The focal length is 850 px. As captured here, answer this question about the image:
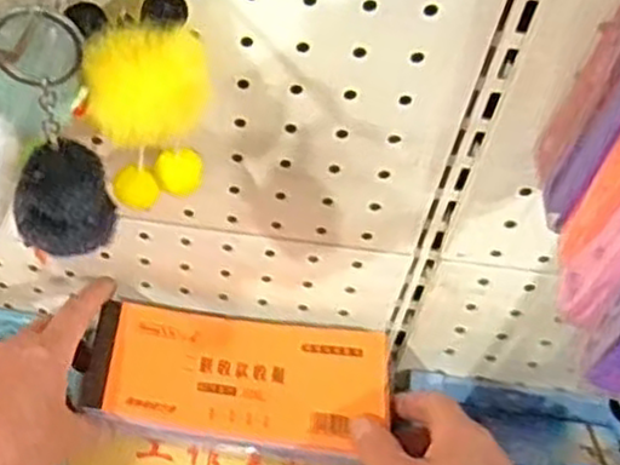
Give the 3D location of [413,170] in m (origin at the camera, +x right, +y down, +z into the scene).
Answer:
(0.049, -0.031, 0.443)

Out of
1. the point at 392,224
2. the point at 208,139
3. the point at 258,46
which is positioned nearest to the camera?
the point at 258,46

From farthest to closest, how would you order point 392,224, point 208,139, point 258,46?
point 392,224 → point 208,139 → point 258,46

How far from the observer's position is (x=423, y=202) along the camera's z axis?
462 millimetres

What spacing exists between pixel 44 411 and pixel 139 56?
19.7 centimetres

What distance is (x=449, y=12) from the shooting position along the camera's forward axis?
0.373 m

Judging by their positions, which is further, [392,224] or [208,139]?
[392,224]

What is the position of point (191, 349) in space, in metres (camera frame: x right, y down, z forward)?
(-0.072, 0.071, 0.516)

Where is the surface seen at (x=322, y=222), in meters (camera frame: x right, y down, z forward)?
(0.005, -0.006, 0.477)

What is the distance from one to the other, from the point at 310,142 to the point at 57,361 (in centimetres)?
17.7

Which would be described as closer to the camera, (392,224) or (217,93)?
(217,93)

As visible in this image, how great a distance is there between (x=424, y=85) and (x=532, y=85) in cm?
4.5

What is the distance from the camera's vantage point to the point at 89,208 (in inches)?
11.78

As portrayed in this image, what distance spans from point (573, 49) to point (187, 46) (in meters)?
0.158

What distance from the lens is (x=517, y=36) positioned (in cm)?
39.1

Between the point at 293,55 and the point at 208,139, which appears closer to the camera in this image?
the point at 293,55

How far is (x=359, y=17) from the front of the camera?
375 mm

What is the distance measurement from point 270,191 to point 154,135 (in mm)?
114

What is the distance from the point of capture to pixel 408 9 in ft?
1.220

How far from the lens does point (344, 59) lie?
0.392 metres

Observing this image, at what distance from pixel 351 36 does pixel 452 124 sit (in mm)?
69

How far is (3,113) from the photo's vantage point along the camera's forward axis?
328 mm

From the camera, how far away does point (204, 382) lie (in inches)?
19.84
